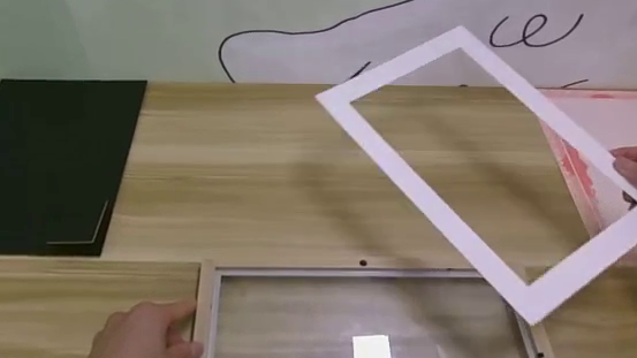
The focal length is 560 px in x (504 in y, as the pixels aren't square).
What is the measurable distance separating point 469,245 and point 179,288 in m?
0.278

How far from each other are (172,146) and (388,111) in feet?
0.982

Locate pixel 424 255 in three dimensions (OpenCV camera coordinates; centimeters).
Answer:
(10.6, 8.4, 60.2)

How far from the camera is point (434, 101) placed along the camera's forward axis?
2.596 ft

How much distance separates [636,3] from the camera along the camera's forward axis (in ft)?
2.324

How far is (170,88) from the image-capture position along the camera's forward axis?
0.745m

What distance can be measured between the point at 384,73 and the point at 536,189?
0.839 feet

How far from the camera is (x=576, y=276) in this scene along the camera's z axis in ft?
1.682

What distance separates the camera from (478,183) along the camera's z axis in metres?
0.704

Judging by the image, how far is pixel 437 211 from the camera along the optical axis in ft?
1.715

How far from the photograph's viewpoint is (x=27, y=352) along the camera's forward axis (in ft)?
1.721

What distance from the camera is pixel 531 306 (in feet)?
1.604

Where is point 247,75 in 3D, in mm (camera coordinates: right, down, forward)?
(-99, -159, 761)

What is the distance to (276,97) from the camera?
757 mm

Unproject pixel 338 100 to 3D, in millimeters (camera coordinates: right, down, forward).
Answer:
(20, -89, 571)
